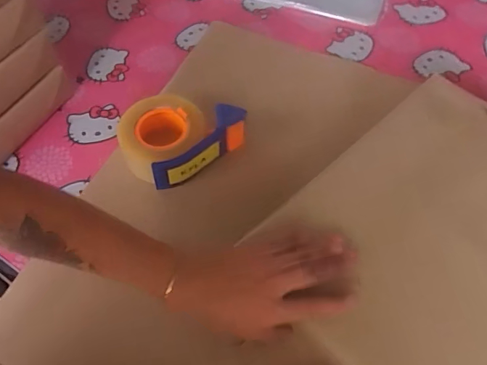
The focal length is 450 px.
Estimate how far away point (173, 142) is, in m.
0.593
